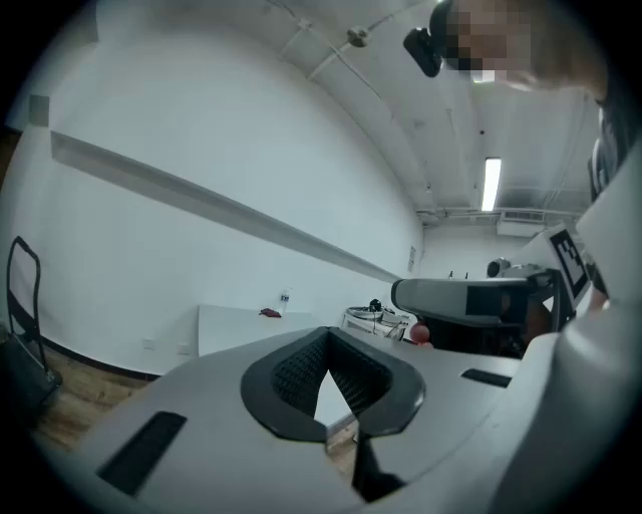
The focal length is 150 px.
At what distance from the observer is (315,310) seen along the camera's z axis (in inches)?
53.95

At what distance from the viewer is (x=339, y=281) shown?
1.539 m

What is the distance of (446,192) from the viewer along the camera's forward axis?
2.035 m

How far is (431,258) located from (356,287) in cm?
217.5

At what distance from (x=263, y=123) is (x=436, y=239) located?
351.5 centimetres

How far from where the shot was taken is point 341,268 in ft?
5.060

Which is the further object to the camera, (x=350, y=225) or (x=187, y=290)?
(x=350, y=225)

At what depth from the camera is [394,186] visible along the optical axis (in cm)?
198.4

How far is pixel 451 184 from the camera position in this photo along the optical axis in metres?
1.828

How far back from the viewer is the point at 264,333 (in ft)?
2.598

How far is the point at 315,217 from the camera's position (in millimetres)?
1131

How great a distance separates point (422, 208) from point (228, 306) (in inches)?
128.74

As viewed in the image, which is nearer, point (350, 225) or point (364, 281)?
point (350, 225)

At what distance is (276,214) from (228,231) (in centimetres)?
32.9

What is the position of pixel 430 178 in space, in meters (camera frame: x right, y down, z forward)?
(1.682, -1.201, 1.911)

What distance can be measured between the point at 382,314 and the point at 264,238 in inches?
52.45

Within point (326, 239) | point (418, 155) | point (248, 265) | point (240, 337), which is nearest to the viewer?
point (240, 337)

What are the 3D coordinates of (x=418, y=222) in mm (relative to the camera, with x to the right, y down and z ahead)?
(1942, -667, 2724)

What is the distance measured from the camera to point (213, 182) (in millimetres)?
663

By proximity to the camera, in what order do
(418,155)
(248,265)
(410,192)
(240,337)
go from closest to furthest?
(240,337), (248,265), (418,155), (410,192)

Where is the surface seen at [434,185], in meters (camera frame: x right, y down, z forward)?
(1.831, -1.146, 2.010)

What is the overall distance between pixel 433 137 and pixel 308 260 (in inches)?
80.81
